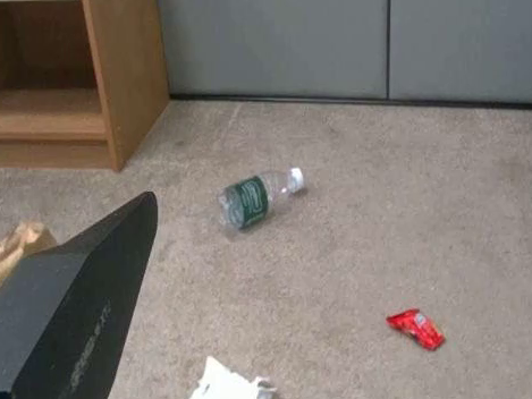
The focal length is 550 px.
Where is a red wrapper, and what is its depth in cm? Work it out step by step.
Pixel: (410, 320)
Opposite edges: (399, 314), (442, 342)
Size in pixels = √((442 − 399)² + (342 − 314)²) = 51 px
Real size ≈ 6.8 cm
Depth = focal length × real size / size in pixels = 550 × 6.8 / 51 = 73.3 cm
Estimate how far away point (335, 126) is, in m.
1.225
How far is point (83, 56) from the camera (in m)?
1.336
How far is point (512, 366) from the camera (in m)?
0.718
